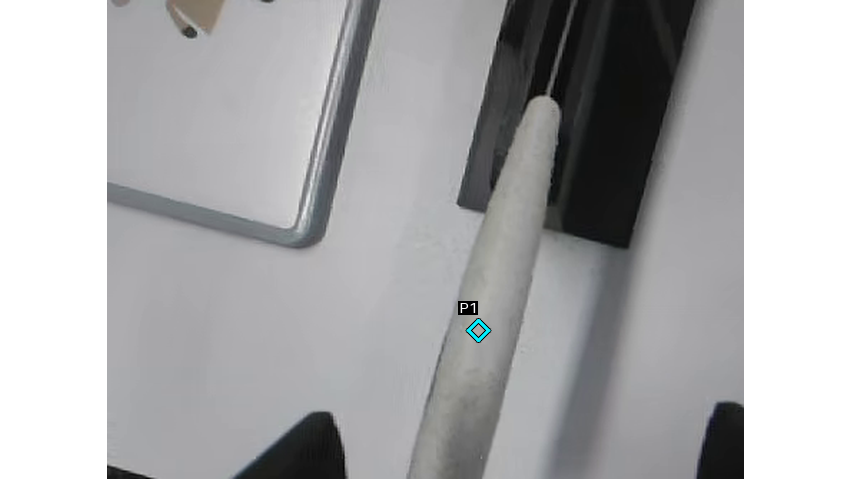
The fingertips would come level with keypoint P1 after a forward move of 0.054 m.
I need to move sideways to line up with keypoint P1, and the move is 0.010 m left.
